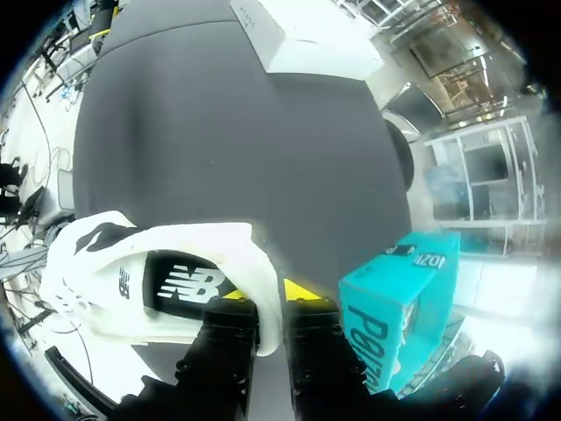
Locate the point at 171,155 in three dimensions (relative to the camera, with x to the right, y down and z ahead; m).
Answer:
(-0.155, -0.085, 0.238)

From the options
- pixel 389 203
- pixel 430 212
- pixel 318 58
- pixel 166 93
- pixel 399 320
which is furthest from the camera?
pixel 430 212

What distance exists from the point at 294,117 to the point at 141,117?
27.1cm

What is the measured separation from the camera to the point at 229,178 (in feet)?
0.872

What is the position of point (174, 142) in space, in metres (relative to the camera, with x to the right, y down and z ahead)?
(-0.152, -0.107, 0.239)

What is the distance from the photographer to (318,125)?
0.316 m

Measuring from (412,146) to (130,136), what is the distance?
2.372 metres

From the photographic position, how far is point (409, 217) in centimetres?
40.5

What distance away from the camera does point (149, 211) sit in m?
0.227

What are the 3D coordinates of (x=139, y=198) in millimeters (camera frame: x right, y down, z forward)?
(-200, -21, 222)

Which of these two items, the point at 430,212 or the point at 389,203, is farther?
the point at 430,212

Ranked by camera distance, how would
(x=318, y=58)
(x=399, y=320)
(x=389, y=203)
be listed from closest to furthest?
(x=399, y=320) → (x=318, y=58) → (x=389, y=203)

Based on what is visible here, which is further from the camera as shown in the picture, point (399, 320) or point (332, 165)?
point (332, 165)

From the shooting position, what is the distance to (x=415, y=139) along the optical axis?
0.693m

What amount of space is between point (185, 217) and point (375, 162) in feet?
1.288

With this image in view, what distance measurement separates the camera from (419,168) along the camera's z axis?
1626mm

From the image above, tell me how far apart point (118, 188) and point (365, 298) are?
0.429 meters

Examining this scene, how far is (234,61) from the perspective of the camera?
10.56 inches

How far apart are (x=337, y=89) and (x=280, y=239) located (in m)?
0.355

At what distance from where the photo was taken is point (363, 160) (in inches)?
13.76

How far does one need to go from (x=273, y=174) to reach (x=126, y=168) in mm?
240

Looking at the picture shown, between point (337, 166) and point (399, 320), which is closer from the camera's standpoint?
point (399, 320)

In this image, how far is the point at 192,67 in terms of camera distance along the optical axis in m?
0.243
